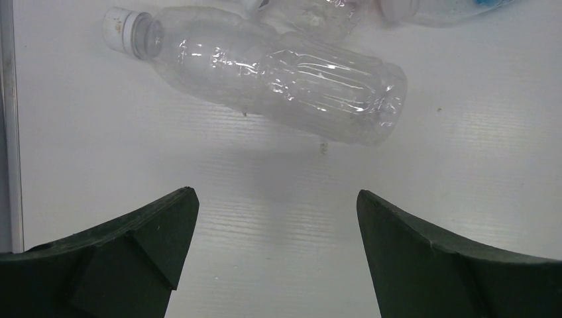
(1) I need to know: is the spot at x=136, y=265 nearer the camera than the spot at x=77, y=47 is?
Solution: Yes
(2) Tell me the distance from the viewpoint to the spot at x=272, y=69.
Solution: ~242 mm
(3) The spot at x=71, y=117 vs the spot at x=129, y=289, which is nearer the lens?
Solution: The spot at x=129, y=289
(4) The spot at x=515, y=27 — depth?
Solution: ~238 mm
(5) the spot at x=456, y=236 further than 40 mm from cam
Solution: Yes
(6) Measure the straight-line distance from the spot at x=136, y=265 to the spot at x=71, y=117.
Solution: ~221 mm
